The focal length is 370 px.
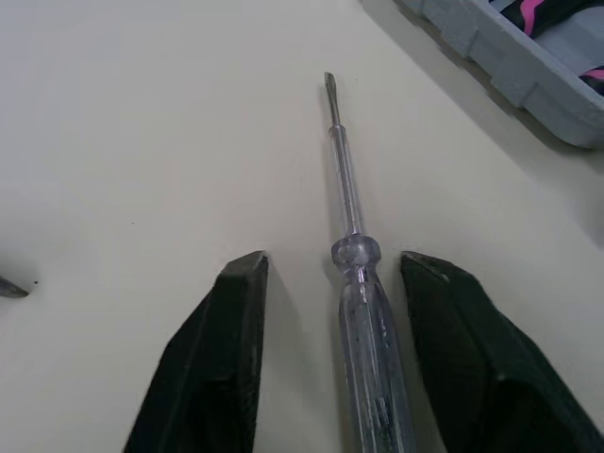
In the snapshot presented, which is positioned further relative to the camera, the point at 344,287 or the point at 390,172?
the point at 390,172

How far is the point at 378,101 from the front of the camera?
0.399 ft

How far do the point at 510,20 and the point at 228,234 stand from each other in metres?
0.109

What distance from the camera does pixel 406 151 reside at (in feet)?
0.375

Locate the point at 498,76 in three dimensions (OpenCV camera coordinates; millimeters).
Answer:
(63, -48, 119)

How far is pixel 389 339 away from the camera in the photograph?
0.266ft

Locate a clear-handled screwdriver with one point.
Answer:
[352,247]

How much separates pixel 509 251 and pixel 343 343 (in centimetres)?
5.4

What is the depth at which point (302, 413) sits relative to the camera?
87mm

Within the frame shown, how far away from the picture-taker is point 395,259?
10.2cm

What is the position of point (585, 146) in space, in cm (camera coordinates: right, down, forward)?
(8.5, -2.4, 11.1)

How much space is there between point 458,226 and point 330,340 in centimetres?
4.8

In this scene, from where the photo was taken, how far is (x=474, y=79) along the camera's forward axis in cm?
12.6

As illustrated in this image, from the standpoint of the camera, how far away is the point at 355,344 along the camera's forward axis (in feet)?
0.267

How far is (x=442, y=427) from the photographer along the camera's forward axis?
7.3 centimetres

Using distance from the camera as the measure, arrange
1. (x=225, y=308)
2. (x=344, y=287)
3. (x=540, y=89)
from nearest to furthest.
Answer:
(x=225, y=308) → (x=344, y=287) → (x=540, y=89)

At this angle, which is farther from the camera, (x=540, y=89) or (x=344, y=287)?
(x=540, y=89)

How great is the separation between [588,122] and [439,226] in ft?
0.168
